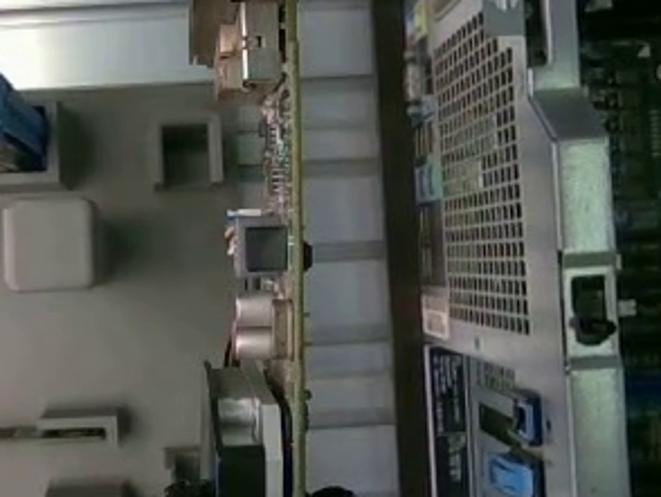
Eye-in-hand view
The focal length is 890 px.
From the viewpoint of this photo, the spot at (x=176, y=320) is 409 mm away.
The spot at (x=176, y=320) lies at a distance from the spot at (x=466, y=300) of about 137 mm.
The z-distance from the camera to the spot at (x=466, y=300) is 353 mm.
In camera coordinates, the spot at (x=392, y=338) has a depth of 414 mm.
